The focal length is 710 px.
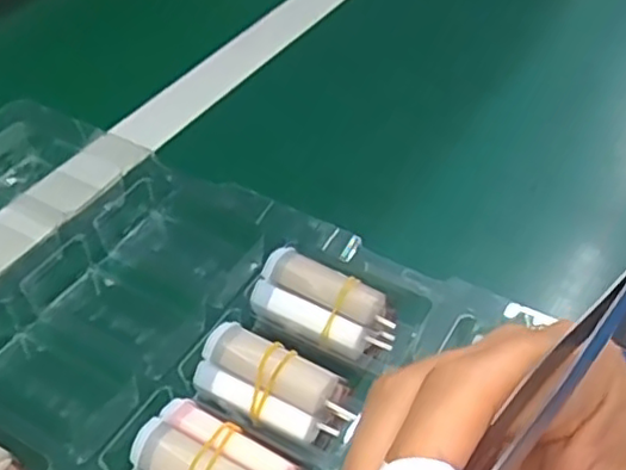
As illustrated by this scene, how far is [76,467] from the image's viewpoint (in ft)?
1.013

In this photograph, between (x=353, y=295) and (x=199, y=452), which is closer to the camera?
(x=199, y=452)

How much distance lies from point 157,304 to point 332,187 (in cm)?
95.2

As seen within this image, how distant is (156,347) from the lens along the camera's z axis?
0.354m

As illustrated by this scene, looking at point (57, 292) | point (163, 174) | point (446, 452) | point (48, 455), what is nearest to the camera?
point (446, 452)

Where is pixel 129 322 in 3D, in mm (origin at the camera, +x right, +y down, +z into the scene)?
(-95, 46, 366)

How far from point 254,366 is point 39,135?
23.5 cm

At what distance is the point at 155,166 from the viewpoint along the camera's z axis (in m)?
0.423

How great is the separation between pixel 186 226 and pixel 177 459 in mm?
165

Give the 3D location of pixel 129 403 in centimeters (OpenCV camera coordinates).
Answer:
(-8.6, 8.0, 33.1)

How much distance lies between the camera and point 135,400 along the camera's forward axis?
33.2cm

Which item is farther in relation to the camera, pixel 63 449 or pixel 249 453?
pixel 63 449

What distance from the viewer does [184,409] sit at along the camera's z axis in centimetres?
29.4

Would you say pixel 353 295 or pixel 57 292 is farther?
pixel 57 292

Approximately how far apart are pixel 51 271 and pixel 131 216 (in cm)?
5.6

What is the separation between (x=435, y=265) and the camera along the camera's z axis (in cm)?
139.1

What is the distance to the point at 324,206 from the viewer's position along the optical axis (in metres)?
1.319

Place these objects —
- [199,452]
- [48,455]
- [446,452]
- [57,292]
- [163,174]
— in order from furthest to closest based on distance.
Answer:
[163,174], [57,292], [48,455], [199,452], [446,452]

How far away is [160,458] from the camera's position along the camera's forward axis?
0.279 metres

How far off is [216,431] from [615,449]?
0.552ft

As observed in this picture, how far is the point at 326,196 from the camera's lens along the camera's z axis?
132.4 cm

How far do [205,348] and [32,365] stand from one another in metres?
0.093

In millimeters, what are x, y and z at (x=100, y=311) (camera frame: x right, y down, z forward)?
(-110, 41, 370)
